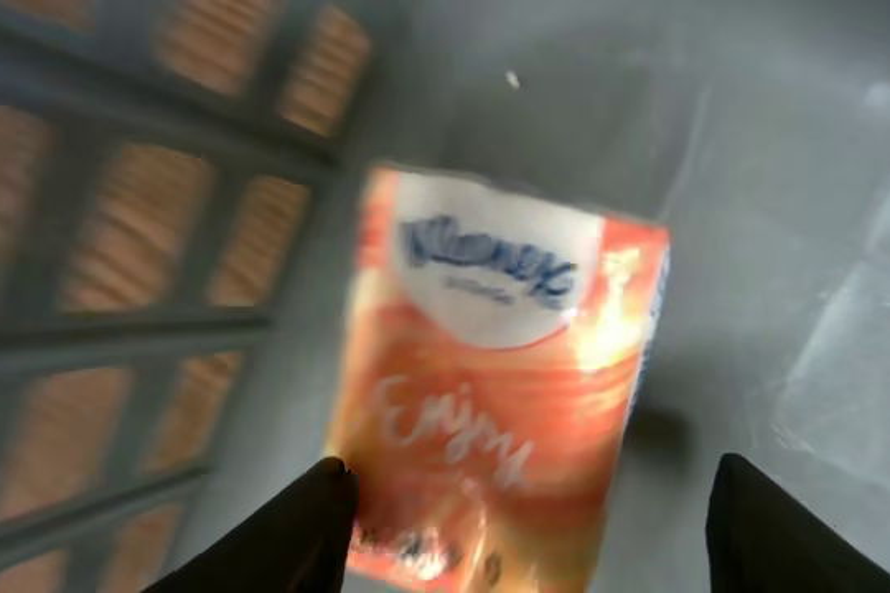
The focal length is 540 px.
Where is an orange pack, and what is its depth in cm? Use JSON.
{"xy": [508, 282], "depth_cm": 7.9}
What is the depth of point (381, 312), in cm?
8.3
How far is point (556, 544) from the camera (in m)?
0.083
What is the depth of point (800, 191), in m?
0.102
